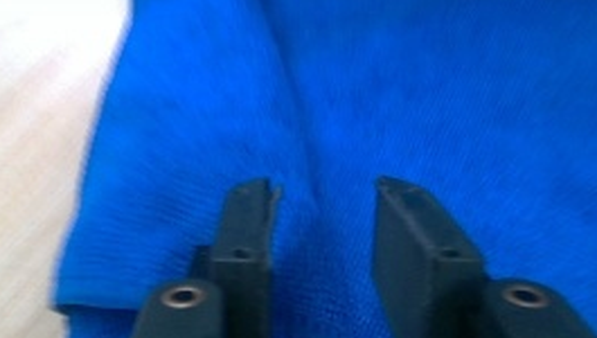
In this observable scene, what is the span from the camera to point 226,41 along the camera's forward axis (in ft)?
0.502

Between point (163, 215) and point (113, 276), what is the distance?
17 mm

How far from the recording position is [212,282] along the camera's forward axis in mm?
72

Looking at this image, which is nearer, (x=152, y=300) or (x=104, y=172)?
(x=152, y=300)

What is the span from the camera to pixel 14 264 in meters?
0.141

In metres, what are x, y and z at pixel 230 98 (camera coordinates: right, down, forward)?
(-0.019, -0.020, 0.137)

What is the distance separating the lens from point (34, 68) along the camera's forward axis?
0.183 meters

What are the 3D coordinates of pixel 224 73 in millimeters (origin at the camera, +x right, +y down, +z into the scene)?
(-22, -28, 145)

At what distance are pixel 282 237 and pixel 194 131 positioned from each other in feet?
0.148

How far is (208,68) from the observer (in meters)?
0.147

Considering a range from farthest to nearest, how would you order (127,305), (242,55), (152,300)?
(242,55) > (127,305) > (152,300)

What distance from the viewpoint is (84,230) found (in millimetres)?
109

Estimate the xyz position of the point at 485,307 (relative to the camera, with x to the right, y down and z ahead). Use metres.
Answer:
(0.026, 0.019, 0.068)

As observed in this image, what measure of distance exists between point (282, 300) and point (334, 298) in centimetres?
1.2

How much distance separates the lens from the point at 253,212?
3.40 inches

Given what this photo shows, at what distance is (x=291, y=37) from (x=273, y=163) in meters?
0.077

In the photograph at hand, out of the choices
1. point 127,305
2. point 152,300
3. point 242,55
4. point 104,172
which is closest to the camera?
point 152,300

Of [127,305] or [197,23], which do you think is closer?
[127,305]

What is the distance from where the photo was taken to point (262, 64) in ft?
0.482

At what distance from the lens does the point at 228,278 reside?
73mm

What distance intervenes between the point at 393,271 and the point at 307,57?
0.340 ft

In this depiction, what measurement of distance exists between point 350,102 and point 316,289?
0.266 feet

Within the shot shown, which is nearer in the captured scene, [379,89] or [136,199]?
[136,199]
